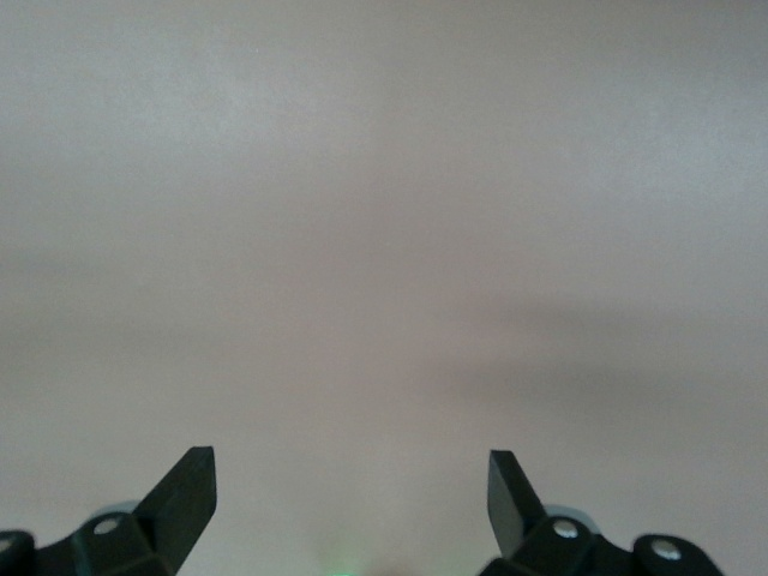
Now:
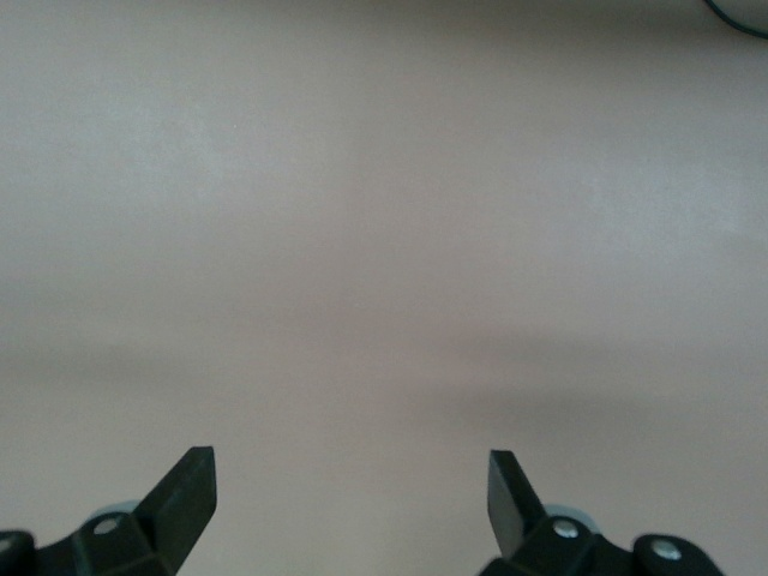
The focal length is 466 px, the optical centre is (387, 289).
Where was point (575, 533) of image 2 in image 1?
on the gripper
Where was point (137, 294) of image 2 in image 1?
[162, 233]
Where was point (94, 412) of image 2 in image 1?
[125, 352]
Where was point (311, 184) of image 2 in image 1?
[339, 112]
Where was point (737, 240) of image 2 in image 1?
out of view
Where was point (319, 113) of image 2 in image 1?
[347, 33]
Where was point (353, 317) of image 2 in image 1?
[384, 256]
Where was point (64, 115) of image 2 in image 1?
[79, 42]
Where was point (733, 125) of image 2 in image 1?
out of view
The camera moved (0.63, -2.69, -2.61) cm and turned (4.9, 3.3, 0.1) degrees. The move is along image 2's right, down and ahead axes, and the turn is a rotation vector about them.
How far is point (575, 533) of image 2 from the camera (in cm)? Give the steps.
Same point in image 1: it moves with the camera, so can't triangulate
Depth by eye ≈ 10.1 cm
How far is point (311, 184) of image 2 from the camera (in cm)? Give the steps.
Same point in image 1: (339, 112)
Lens distortion: small
With the camera's turn undone = (339, 112) rotated by (-4.9, -3.3, -0.1) degrees = (313, 155)
Shift in y = 155 - 184 = -29 px
Pixels from centre = 155 - 289 = -134 px
Depth = (focal length × move down - pixels from centre × move ahead) / shift = (466 × (-2.69) - (-134) × (-2.61)) / (-29) = (-1253.54 - 349.74) / (-29) = -1603.28 / (-29) = 55.3 cm
